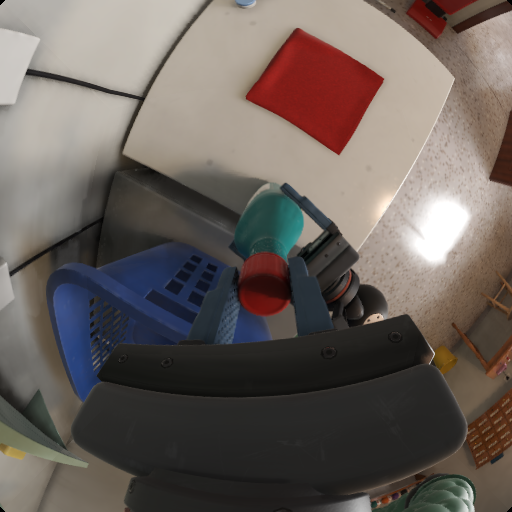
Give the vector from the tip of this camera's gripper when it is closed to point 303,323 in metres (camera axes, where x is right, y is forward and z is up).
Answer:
(0.014, -0.067, -0.015)

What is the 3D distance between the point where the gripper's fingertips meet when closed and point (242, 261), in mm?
301

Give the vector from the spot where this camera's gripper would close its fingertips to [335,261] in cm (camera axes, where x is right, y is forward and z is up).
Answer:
(9.1, 10.0, 0.6)

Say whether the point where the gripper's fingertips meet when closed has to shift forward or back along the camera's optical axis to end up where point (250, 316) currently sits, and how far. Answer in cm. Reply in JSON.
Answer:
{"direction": "forward", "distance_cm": 16.2}

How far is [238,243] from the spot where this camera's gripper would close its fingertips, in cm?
9.1

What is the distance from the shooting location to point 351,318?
26.7 centimetres

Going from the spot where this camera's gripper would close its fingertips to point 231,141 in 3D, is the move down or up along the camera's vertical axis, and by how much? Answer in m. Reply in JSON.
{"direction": "up", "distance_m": 0.222}

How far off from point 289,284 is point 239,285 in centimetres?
3.0

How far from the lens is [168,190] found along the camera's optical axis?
1.462 ft

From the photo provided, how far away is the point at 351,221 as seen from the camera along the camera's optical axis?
0.401m

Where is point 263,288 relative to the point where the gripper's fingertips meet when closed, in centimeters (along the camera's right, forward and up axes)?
(-0.2, -2.3, -0.7)

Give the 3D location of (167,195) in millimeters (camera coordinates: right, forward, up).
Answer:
(-189, 422, 129)

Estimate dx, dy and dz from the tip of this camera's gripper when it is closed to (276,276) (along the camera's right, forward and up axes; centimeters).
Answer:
(0.6, -2.7, 0.1)

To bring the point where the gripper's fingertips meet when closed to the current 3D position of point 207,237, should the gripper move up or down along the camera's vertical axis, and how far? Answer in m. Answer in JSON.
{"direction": "up", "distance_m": 0.051}

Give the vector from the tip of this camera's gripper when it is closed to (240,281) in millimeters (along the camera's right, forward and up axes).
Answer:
(-15, -22, -3)

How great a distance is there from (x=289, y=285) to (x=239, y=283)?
0.100 feet

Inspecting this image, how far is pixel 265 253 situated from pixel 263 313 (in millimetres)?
41

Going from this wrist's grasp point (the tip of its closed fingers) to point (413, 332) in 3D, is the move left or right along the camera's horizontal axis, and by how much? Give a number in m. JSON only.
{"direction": "right", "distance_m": 0.041}

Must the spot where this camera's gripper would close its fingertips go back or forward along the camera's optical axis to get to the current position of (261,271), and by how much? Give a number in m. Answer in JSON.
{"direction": "back", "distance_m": 0.027}

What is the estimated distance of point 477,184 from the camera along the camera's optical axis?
1.007 m
